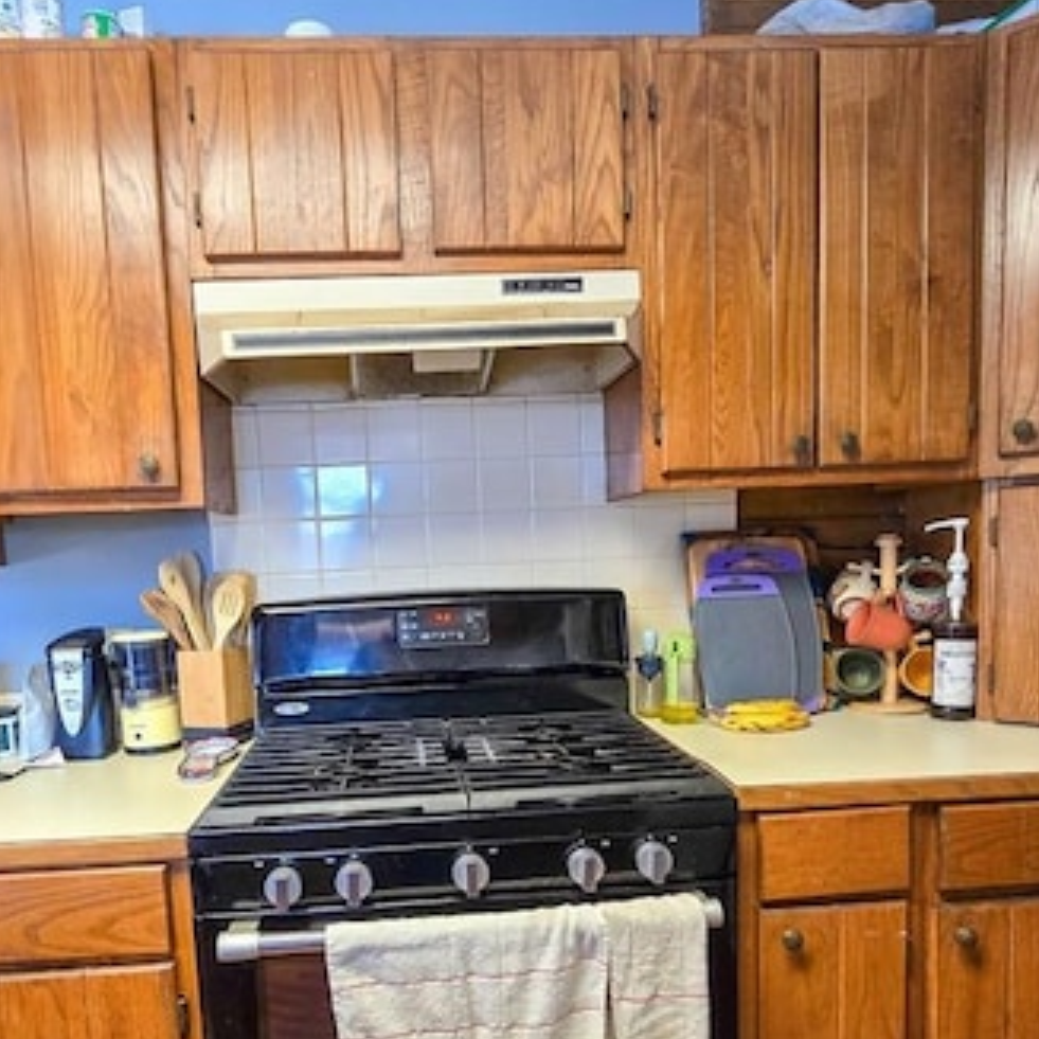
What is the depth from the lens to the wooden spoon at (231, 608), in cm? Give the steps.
Opposite edges: (230, 570), (229, 643)
Physical span across the view ≈ 14.3 cm
Span in pixels = √((230 − 229)² + (643 − 570)²) = 73 px
Focal length ≈ 860 px
Depth = focal length × physical span / span in pixels = 860 × 14.3 / 73 = 168.5 cm
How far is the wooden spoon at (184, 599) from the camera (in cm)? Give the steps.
Opposite edges: (183, 552), (192, 648)
Physical span across the view ≈ 18.8 cm
Span in pixels = √((192 − 183)² + (648 − 552)²) = 96 px
Depth = focal length × physical span / span in pixels = 860 × 18.8 / 96 = 168.4 cm
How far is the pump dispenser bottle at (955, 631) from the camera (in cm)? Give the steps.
Opposite edges: (951, 516), (956, 720)
Physical span across the view ≈ 38.8 cm
Span in pixels = √((956 − 951)² + (720 − 516)²) = 204 px
Depth = focal length × physical span / span in pixels = 860 × 38.8 / 204 = 163.6 cm
